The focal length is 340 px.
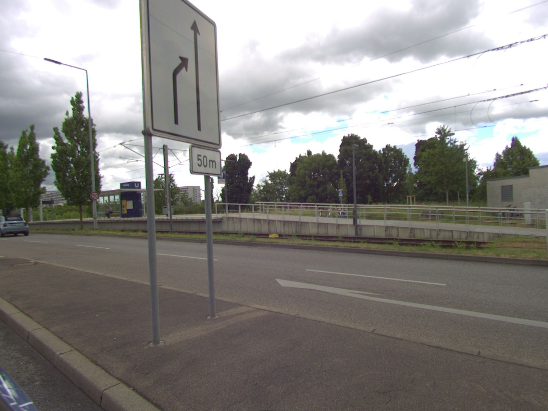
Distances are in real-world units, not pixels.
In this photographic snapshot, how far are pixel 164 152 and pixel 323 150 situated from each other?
74.7 feet

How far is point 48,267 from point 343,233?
13735mm

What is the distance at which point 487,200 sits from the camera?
120ft

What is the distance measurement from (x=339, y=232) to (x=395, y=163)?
3125 centimetres

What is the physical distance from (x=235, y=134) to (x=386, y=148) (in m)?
47.3

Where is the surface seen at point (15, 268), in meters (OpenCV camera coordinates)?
(-6.44, 1.51, 8.43)

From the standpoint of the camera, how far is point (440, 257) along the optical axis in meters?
9.40

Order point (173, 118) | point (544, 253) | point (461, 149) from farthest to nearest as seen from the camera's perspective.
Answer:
point (461, 149) > point (544, 253) > point (173, 118)

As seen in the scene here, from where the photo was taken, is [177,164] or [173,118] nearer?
[173,118]

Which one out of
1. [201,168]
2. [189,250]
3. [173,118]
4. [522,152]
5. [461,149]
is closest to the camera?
[173,118]

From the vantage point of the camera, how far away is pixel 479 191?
42.1 metres

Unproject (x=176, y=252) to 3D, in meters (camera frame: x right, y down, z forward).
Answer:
(-3.46, 1.63, 12.09)

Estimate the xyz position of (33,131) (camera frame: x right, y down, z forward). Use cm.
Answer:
(-2334, -701, 3288)

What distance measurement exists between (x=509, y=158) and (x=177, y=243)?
42637 millimetres

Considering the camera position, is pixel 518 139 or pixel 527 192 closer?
pixel 527 192

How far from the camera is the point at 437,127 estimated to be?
30.5 m

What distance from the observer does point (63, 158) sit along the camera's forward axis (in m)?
24.8

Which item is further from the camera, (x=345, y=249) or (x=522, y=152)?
(x=522, y=152)

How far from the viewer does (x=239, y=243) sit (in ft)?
45.6

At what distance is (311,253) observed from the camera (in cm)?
1115

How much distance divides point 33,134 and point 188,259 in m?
31.9

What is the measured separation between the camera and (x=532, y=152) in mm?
40025

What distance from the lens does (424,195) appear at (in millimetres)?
39406
